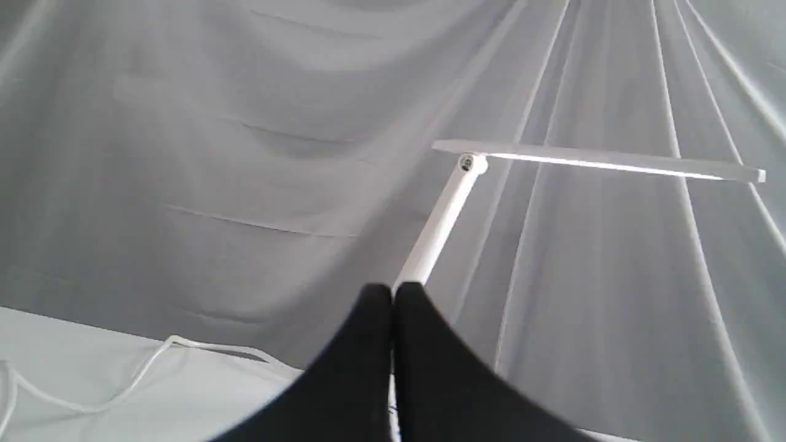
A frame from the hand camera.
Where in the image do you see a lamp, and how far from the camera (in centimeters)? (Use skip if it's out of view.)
(x=441, y=215), 56.3 cm
